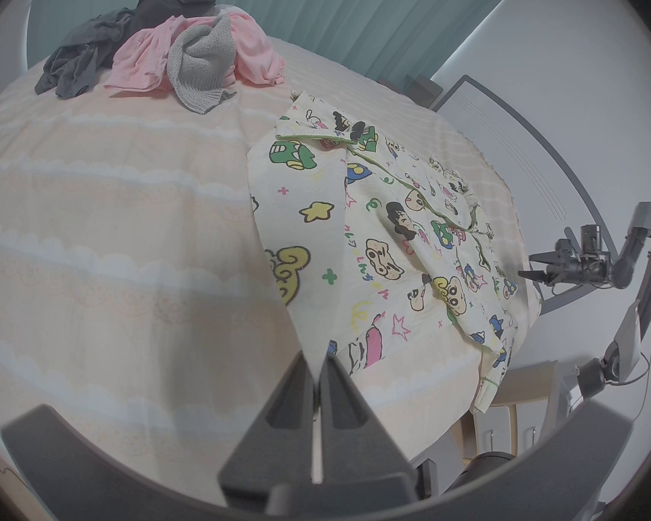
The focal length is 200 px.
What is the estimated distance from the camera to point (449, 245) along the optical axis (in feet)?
0.92

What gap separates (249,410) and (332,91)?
0.61 metres

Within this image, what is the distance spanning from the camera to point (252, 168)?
156 mm

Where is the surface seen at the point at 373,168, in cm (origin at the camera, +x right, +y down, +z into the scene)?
(6.8, -12.9, 25.6)

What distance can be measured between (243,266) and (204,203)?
0.06 m

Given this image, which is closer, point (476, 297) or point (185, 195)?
point (185, 195)

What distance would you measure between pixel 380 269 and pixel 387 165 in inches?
6.86

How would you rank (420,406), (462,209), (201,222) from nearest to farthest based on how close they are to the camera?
(201,222) → (420,406) → (462,209)

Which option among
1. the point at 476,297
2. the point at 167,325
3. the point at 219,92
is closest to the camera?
the point at 167,325

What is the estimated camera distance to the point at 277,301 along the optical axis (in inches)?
4.97

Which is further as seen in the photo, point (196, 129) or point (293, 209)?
point (196, 129)

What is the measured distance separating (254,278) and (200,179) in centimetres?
9.5

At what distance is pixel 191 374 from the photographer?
0.276 feet

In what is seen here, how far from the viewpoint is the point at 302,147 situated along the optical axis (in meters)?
0.17

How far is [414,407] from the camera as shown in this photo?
0.458 feet

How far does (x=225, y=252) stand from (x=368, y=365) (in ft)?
0.41

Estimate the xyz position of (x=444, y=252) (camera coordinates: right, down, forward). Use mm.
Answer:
(175, -10, 266)

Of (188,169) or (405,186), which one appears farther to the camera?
(405,186)

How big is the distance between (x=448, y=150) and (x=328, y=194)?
77.1 cm

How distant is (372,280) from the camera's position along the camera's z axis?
0.548 ft

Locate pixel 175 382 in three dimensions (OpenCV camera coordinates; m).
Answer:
(-0.079, 0.066, 0.078)

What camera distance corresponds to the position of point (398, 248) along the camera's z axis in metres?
0.21

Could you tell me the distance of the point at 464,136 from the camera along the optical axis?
851 millimetres
